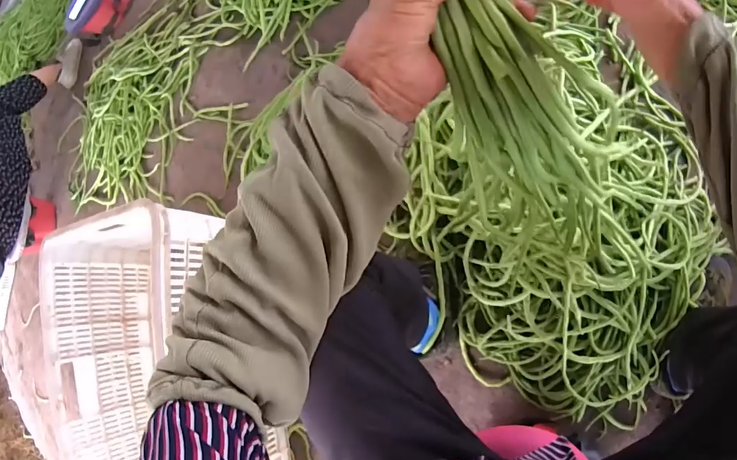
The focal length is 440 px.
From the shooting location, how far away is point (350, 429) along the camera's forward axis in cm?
34.1

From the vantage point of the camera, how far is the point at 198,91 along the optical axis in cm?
97.5

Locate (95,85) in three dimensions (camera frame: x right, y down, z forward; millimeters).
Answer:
(-930, -521, 1212)

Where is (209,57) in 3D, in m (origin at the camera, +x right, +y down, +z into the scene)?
(-0.402, -0.434, 0.977)

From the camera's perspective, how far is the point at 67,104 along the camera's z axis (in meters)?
1.311

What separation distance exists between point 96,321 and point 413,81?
86.8 cm

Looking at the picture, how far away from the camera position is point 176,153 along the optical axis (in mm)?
987

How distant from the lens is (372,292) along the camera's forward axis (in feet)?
1.216

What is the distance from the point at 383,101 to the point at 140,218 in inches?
18.09

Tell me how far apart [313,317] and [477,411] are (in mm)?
495

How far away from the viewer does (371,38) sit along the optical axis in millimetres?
224

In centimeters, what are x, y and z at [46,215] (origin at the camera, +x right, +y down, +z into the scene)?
(-120.4, -11.4, 130.7)

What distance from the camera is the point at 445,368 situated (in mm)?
690

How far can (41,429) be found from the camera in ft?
4.507

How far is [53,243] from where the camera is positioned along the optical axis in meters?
0.693
